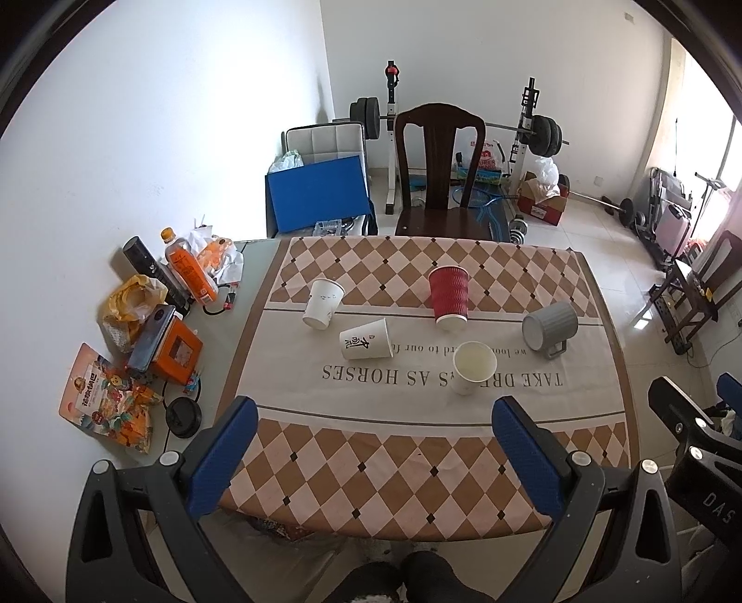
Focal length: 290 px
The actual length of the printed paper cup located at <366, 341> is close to 3.6 in.
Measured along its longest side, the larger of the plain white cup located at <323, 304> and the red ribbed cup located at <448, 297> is the red ribbed cup.
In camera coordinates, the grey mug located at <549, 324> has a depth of 19.0 in.
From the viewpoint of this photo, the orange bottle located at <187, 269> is 22.1 in away.
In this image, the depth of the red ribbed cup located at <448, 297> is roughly 21.6 in.
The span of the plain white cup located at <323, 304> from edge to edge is 2.5 in.
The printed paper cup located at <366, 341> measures 2.4 in across.
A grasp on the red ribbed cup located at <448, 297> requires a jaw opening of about 3.0 in.
